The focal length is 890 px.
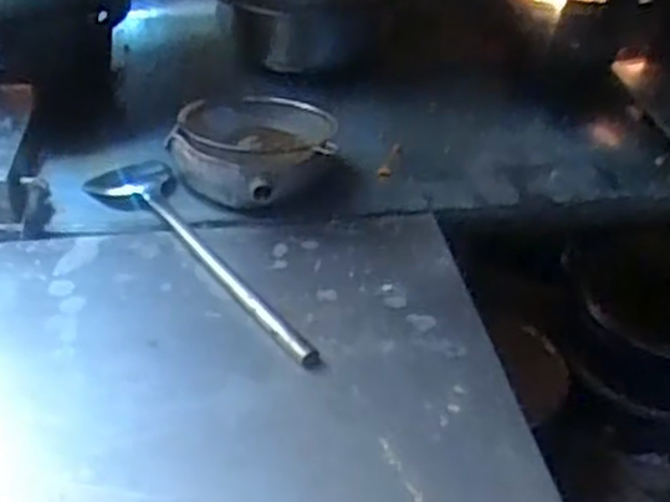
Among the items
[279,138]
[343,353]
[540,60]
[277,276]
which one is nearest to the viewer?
[343,353]

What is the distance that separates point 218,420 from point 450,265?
35.3 centimetres

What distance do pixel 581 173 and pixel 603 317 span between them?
343 mm

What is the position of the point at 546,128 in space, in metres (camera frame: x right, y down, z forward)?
(0.303, -0.177, 1.335)

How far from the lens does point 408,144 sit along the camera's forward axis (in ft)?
4.24

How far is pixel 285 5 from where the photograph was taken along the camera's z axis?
145.6cm

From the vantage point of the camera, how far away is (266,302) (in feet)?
3.18

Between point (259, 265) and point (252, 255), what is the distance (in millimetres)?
22

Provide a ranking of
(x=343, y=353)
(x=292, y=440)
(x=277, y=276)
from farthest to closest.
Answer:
(x=277, y=276), (x=343, y=353), (x=292, y=440)

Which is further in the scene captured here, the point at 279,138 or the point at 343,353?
the point at 279,138

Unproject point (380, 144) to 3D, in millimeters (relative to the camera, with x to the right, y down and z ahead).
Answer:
(63, -151, 1289)

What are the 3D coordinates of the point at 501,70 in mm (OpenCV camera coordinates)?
(247, -272, 1380)

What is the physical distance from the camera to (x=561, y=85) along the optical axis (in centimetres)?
137.7

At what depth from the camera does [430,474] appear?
2.594 feet

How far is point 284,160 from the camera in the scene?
1082 millimetres

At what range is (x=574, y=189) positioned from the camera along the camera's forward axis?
120.1cm

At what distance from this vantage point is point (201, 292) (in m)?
1.00

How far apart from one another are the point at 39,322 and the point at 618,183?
75.4 centimetres

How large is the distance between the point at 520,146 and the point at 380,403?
0.57 meters

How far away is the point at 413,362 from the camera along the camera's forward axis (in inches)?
36.11

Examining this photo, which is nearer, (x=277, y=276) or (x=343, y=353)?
(x=343, y=353)

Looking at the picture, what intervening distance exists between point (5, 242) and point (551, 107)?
0.81 m

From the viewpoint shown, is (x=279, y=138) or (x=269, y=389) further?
(x=279, y=138)
